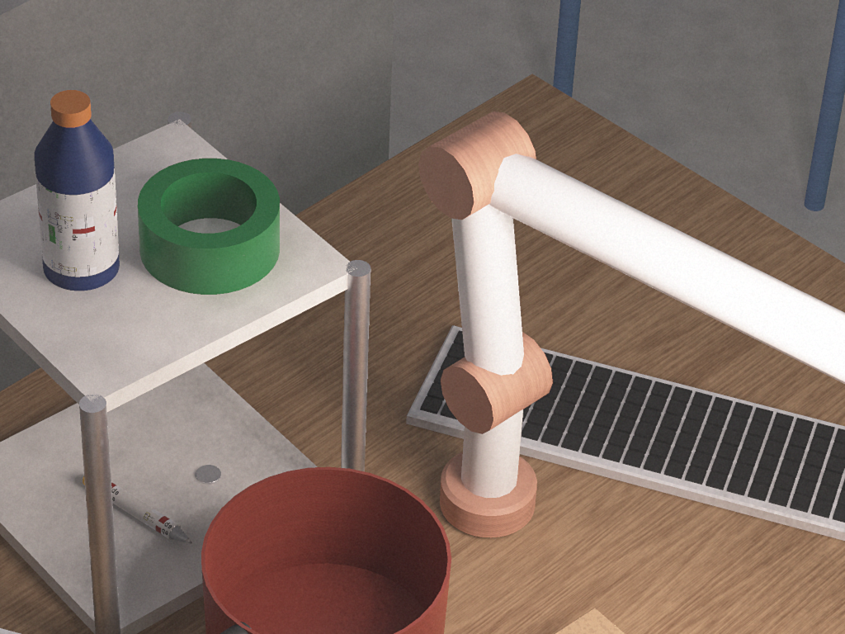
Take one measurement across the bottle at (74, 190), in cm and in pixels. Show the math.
Physical size ≈ 6.0 cm
Opposite edges: (37, 192), (115, 188)
Size in pixels = sqrt((115 - 37)^2 + (192 - 188)^2) = 78 px
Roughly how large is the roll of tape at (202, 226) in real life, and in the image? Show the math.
Physical size ≈ 11.0 cm
Opposite edges: (139, 226), (279, 226)
Size in pixels = 279 - 139 = 140 px
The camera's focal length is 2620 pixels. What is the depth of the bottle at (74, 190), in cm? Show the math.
Distance from the camera = focal length * physical size / size in pixels = 2620 * 6.0 / 78 = 201.5 cm
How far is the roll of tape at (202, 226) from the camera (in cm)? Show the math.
Distance from the camera = focal length * physical size / size in pixels = 2620 * 11.0 / 140 = 205.9 cm
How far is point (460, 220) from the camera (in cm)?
208.5
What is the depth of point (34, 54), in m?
2.517
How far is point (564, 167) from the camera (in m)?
2.654
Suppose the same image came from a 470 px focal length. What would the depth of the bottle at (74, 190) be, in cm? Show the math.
Distance from the camera = focal length * physical size / size in pixels = 470 * 6.0 / 78 = 36.2 cm
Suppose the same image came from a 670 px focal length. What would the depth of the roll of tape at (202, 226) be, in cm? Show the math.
Distance from the camera = focal length * physical size / size in pixels = 670 * 11.0 / 140 = 52.6 cm
